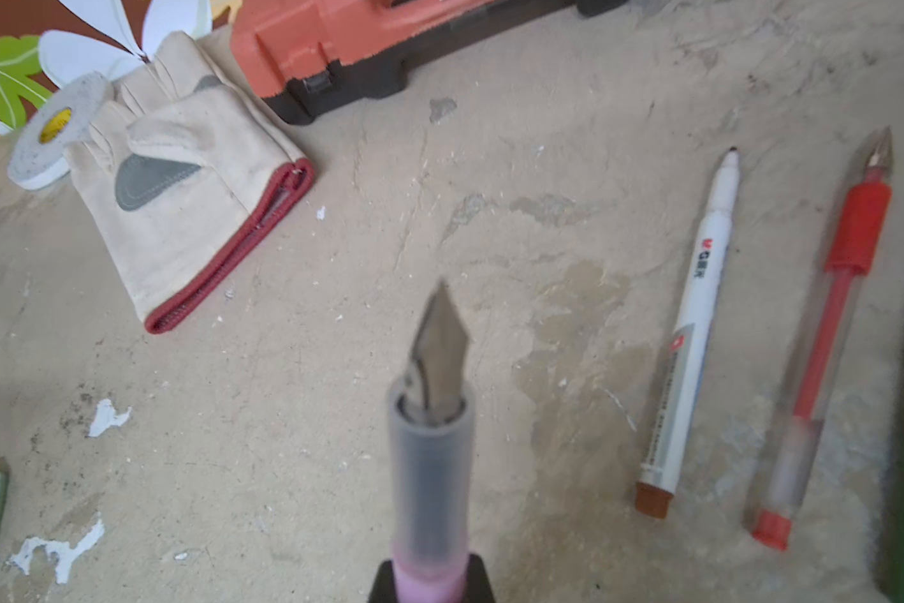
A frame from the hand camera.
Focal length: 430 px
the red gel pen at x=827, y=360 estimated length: 5.5 inches.
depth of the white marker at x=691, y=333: 5.6 inches.
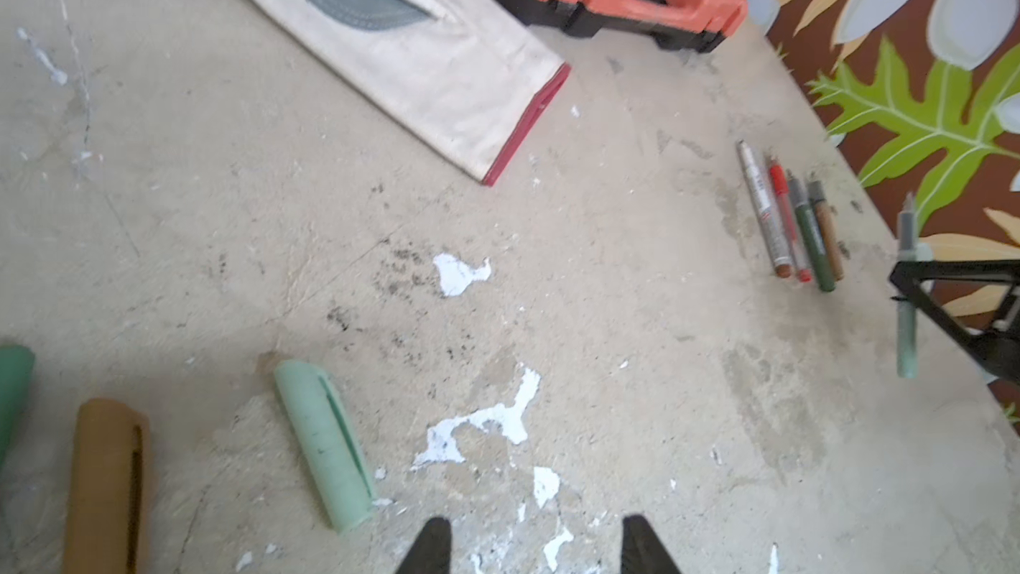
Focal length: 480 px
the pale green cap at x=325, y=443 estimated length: 2.2 inches.
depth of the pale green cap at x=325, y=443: 6.4 inches.
